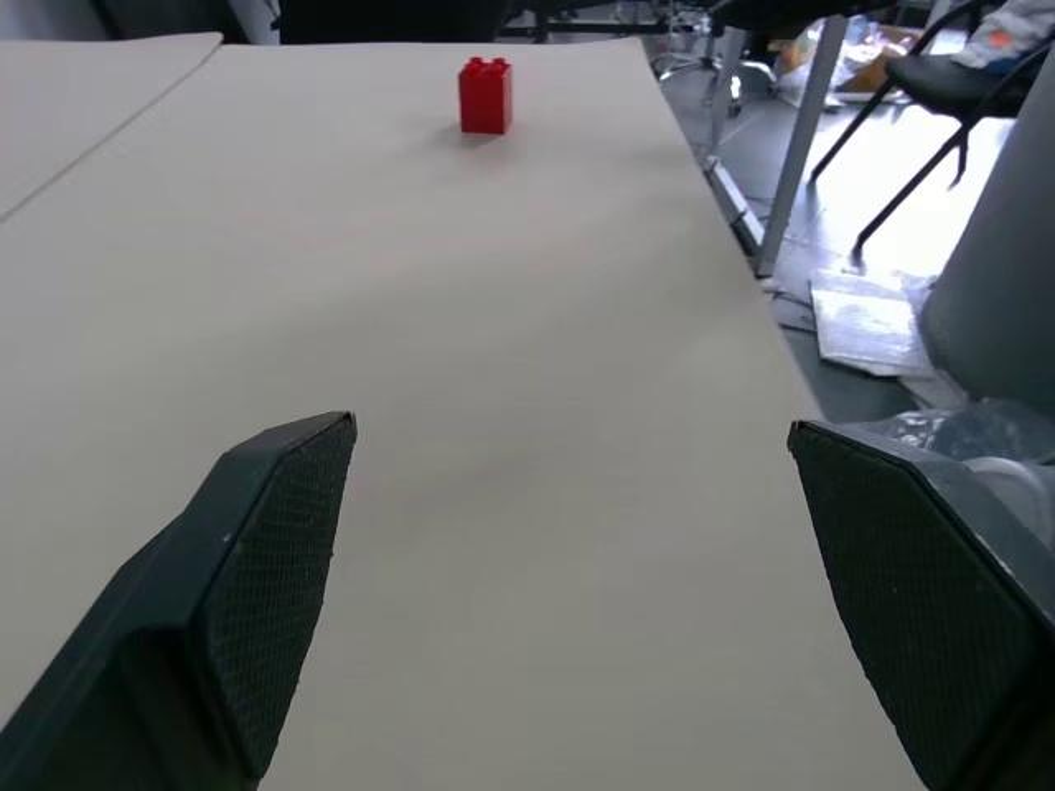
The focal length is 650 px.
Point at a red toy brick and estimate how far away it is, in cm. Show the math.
Position in the image: (487, 93)
Edges: (485, 60), (485, 134)
Size in the image = 134 - 60 = 74 px
True size ≈ 5.0 cm
Depth = focal length · true size / size in the image = 650 · 5.0 / 74 = 43.9 cm
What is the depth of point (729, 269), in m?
0.35
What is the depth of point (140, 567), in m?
0.06
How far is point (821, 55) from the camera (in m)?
1.15
